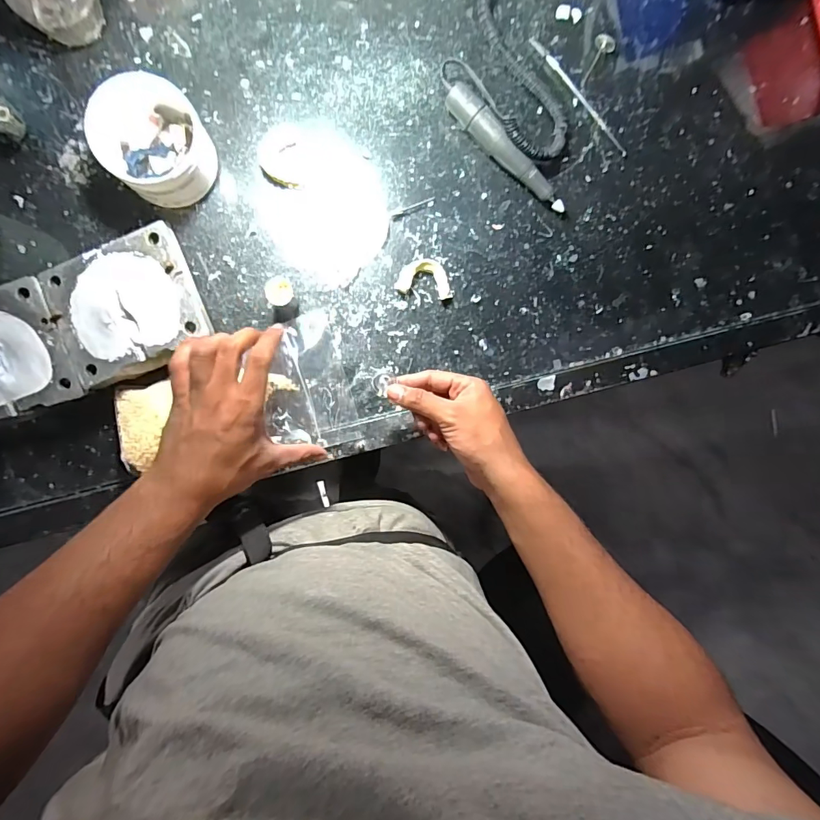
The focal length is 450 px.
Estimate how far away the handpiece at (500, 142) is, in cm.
47.4
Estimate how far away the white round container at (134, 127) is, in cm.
42.2
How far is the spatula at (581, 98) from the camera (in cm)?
49.5
